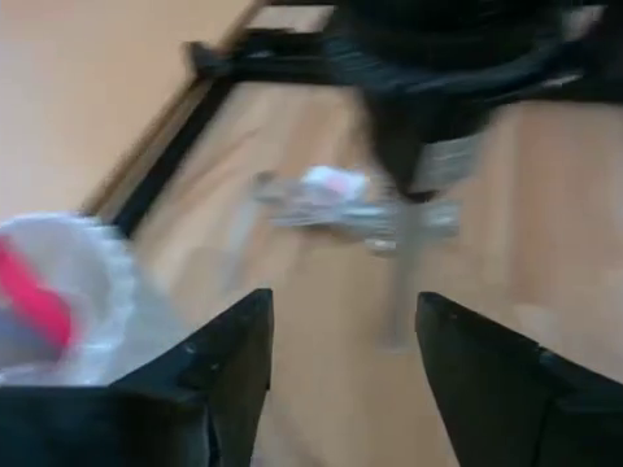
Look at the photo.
### Between the white cup at column 31, row 305 and pixel column 354, row 350, which is further from where the shot was taken?
Pixel column 354, row 350.

### Between pixel column 280, row 84 and pixel column 513, row 55, which is further from where the shot was taken?
Pixel column 280, row 84.

### Between pixel column 139, row 218 and pixel column 602, row 231, which is further from where the shot was taken?
Pixel column 139, row 218.

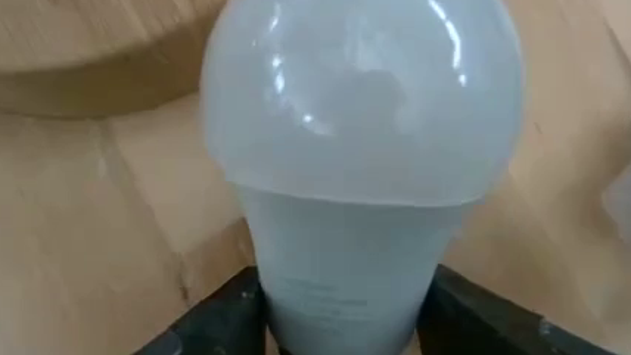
### Between pixel column 308, row 214 and pixel column 535, row 62, which is further from where the shot was taken?
Pixel column 535, row 62.

### Between pixel column 285, row 323 and the white frosted lightbulb at column 356, row 139, which is further from where the shot was taken?
Pixel column 285, row 323.

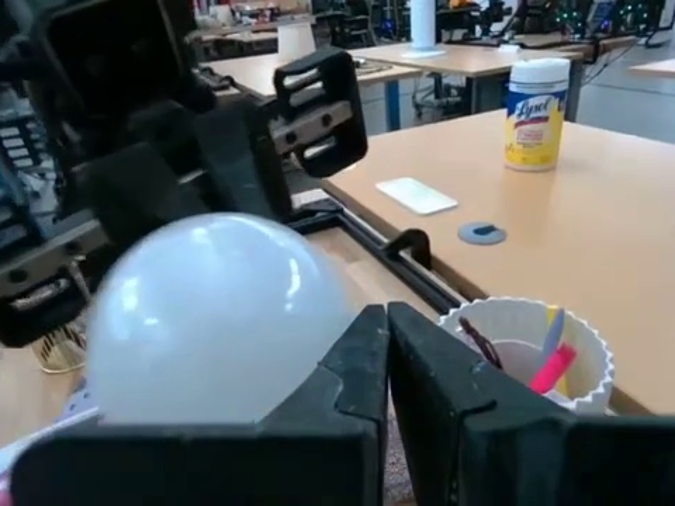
### Between the bulb at column 211, row 316 and pixel column 578, row 361, which is further from where the shot was taken?
Pixel column 578, row 361.

### Between pixel column 506, row 250 and pixel column 241, row 314, which is further from where the shot was taken?
Pixel column 506, row 250.

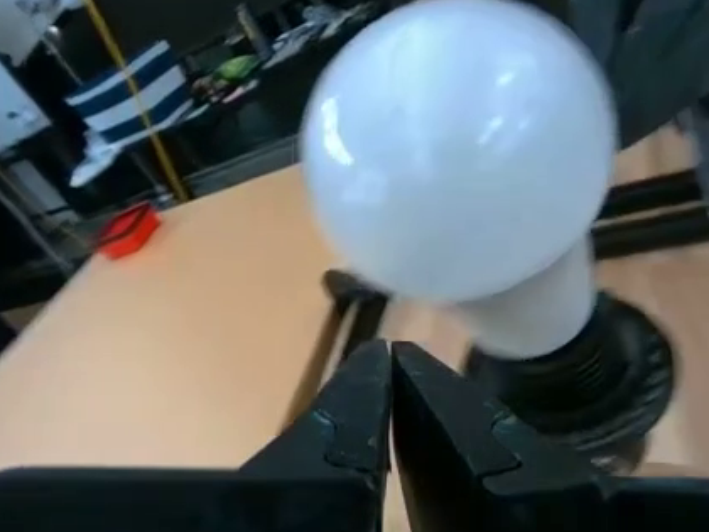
### Between pixel column 689, row 75 and pixel column 267, row 85, which is further from where the shot was taken?
Pixel column 267, row 85.

### Between pixel column 274, row 34 and pixel column 36, row 58, which is further from where the shot was taken?
Pixel column 36, row 58.

